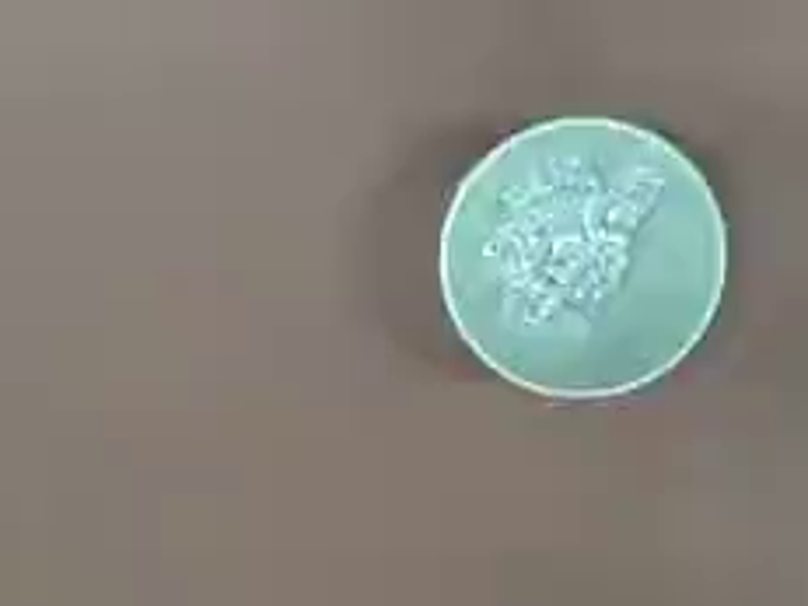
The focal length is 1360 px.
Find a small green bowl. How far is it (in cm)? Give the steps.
Pixel: (645, 327)
Opposite edges: (442, 257), (725, 257)
Size in the image = 725 - 442 = 283 px
Physical size ≈ 12.3 cm
Depth = focal length × physical size / size in the image = 1360 × 12.3 / 283 = 59.1 cm
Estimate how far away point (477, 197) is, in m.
0.60
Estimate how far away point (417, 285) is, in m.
0.63
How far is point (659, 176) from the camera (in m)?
0.58
